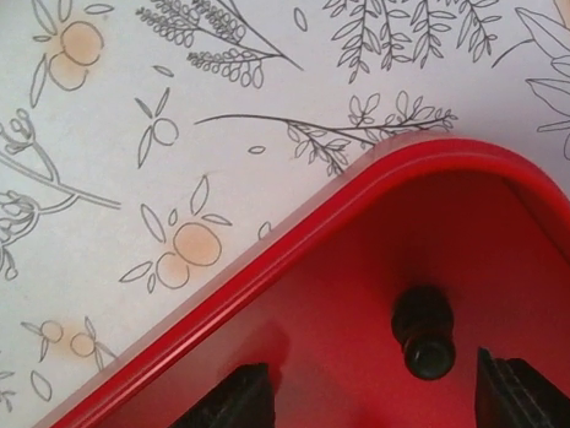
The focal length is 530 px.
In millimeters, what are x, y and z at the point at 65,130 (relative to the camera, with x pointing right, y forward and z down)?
(-55, 144, -21)

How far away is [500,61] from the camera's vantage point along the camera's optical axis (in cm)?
12.2

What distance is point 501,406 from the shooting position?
79mm

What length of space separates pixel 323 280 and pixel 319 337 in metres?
0.016

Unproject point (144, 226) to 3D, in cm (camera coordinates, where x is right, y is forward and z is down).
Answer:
(-3.6, 14.5, 0.3)

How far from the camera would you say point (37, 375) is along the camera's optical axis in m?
0.159

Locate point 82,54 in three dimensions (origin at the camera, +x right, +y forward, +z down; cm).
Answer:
(-4.9, 14.0, -4.0)

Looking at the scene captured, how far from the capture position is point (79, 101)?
0.466ft

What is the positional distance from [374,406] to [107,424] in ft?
0.242

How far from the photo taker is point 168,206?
14.3 cm

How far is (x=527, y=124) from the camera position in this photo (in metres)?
0.123

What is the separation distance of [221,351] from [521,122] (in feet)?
0.322

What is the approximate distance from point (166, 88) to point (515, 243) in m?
0.096

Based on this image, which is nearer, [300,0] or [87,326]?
[300,0]

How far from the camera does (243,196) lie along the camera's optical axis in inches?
5.49

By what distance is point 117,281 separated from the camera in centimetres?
15.0

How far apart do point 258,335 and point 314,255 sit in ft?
0.087

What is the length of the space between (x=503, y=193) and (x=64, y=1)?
0.386 feet

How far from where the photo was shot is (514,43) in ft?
0.396

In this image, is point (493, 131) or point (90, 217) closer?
point (493, 131)

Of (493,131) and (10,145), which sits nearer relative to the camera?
(493,131)
